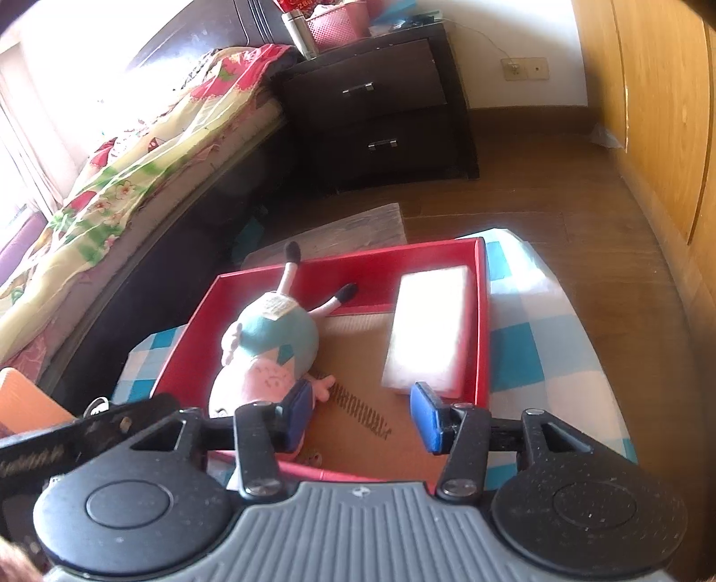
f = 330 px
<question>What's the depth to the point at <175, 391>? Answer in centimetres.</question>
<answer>The distance between the lens and the point at <175, 391> is 28.1 cm.</answer>
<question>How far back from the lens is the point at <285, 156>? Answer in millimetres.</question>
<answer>From where the picture was taken, the point at <285, 156> is about 929 mm away.</answer>
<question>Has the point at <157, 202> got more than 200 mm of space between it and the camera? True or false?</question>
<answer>True</answer>
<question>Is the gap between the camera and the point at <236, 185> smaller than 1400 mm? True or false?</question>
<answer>True</answer>
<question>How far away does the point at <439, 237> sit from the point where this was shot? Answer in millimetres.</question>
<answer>The point at <439, 237> sits 780 mm from the camera.</answer>
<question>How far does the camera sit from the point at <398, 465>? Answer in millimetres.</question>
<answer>The point at <398, 465> lies at roughly 214 mm from the camera.</answer>
